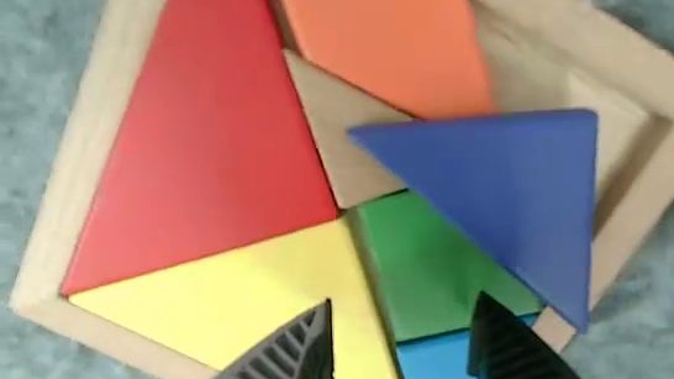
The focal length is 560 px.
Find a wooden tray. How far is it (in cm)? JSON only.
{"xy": [558, 52], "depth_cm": 10.1}
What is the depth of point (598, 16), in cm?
9.6
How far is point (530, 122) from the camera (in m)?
0.104
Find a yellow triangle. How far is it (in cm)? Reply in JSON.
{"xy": [210, 308], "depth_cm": 12.2}
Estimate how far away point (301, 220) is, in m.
0.114
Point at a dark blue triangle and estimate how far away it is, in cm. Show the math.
Pixel: (509, 178)
Edge pixels: (465, 233), (568, 110)
Apparent span = √((568 - 465)² + (233 - 110)²) = 160 px
True span ≈ 3.0 cm
Depth = focal length × true span / apparent span = 560 × 3.0 / 160 = 10.5 cm
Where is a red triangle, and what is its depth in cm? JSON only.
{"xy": [215, 172], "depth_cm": 11.0}
